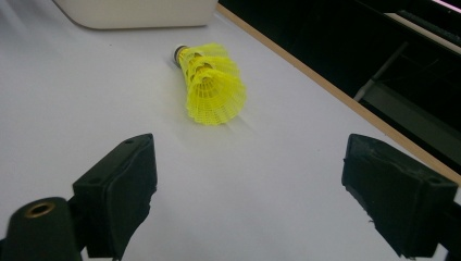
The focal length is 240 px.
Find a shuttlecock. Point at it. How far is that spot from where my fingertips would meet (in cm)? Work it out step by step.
Where the fingertips would meet: pixel (248, 144), depth ≈ 11.2 cm
Shuttlecock: pixel (216, 89), depth ≈ 26.3 cm
Forward = object depth − fingertip depth = 26.3 − 11.2 = 15.1 cm
Right of the fingertips ≈ -2.3 cm
Down from the fingertips ≈ -5.2 cm
Total distance = √(forward² + right² + down²) = √(15.1² + (-2.3)² + (-5.2)²) = 16.1 cm
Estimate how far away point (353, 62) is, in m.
1.535
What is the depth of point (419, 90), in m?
1.391
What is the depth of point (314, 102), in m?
0.382
